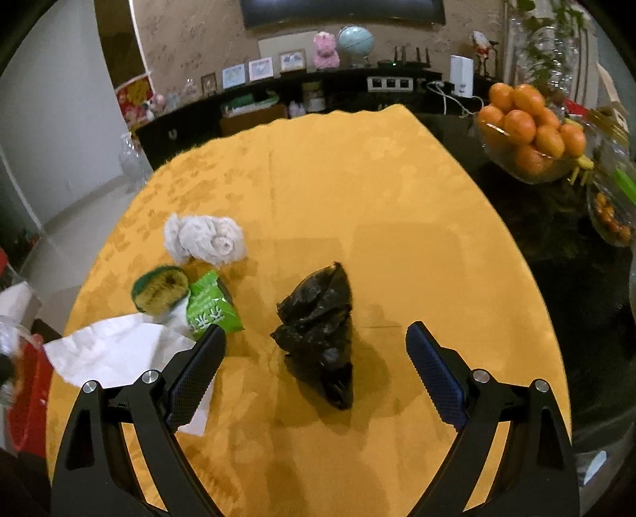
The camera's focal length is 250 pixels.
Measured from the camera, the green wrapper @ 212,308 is 146 mm away.
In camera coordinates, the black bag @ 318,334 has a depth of 111 mm.
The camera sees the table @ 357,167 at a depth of 285 mm.
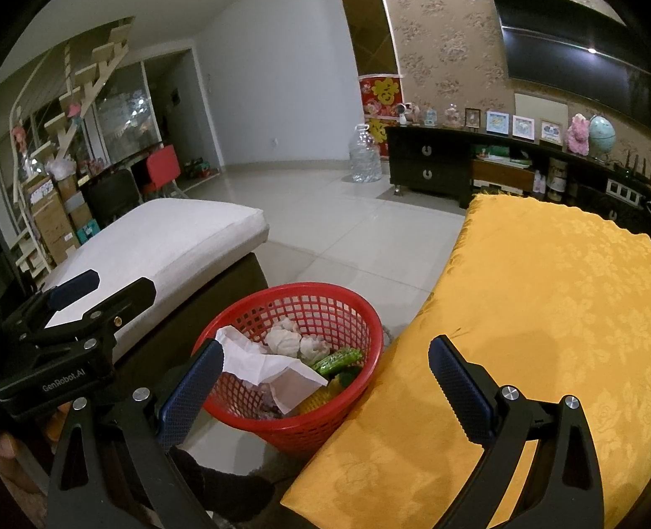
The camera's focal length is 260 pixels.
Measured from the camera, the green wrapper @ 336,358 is 282 mm away.
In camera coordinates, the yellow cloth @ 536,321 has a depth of 214 mm.
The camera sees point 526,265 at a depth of 289 mm.
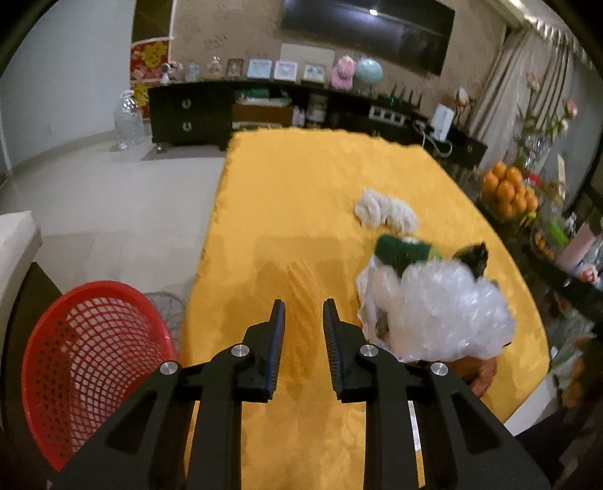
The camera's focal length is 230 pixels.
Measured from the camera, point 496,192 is 400 mm away.
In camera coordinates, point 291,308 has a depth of 201 mm.
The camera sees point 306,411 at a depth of 141 mm.
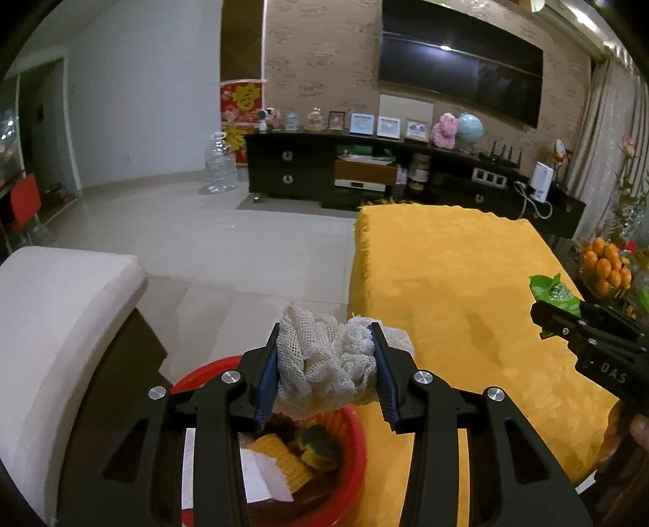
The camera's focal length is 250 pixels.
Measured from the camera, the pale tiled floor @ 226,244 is 1126 mm away.
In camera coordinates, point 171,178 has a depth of 1856 mm.
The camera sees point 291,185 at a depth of 1361 mm.
